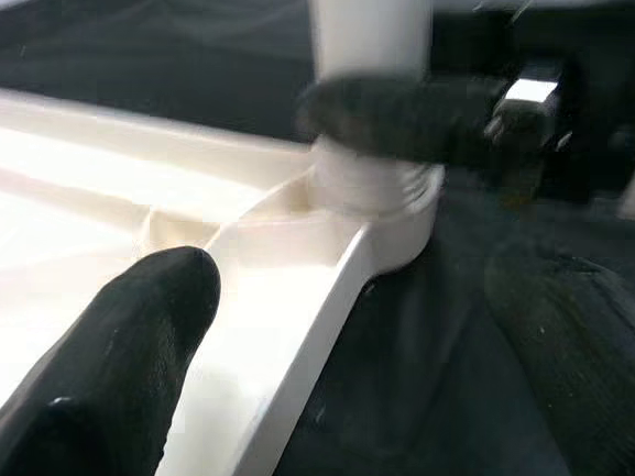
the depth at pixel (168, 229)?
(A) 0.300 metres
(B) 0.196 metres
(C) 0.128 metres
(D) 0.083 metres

B

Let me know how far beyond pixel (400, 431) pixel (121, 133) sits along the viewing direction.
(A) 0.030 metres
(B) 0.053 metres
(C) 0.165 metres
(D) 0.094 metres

D

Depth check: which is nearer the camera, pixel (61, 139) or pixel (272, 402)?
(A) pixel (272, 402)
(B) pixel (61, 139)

A

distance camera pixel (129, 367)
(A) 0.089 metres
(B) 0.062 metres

B

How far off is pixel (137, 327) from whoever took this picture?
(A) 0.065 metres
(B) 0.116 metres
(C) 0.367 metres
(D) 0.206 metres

A

